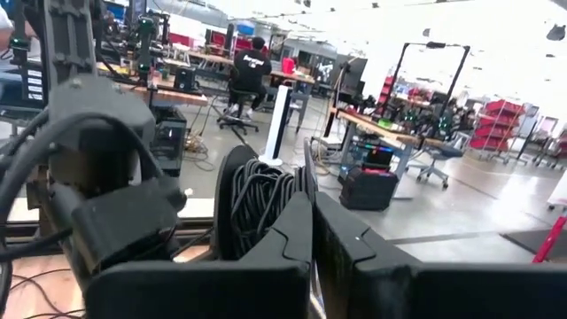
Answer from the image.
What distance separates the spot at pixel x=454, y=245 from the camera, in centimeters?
Looks like 255.2 centimeters.

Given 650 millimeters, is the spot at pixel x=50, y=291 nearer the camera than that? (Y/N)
Y

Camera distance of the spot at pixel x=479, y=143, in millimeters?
Maybe 4741 millimeters.

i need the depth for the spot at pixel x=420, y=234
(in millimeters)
About 2597 millimeters from the camera.

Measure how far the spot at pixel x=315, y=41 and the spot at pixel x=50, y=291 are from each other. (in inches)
Looks like 210.0 inches.

